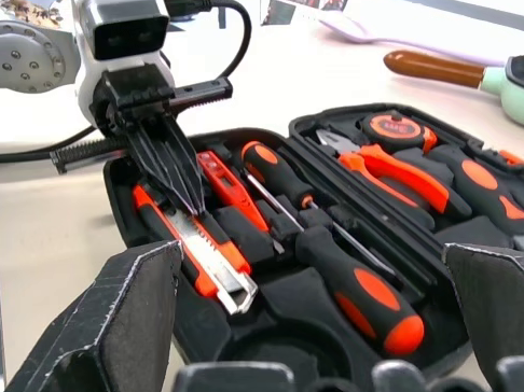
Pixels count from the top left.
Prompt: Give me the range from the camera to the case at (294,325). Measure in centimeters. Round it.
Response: 21 centimeters from the camera.

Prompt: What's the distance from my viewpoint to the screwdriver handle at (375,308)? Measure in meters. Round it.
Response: That's 0.21 meters.

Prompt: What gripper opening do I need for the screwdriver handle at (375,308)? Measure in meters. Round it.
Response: 0.03 meters wide.

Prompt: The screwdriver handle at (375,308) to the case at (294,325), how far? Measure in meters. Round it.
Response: 0.04 meters

